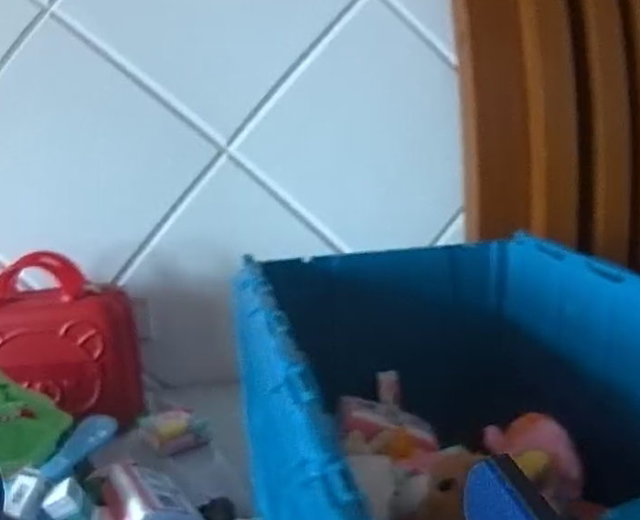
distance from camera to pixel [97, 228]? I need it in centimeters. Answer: about 93.6 cm
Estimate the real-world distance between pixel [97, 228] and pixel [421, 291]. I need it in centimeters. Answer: about 56.6 cm
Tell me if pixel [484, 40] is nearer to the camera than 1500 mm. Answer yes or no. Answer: yes
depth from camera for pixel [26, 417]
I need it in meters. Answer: about 0.598 m
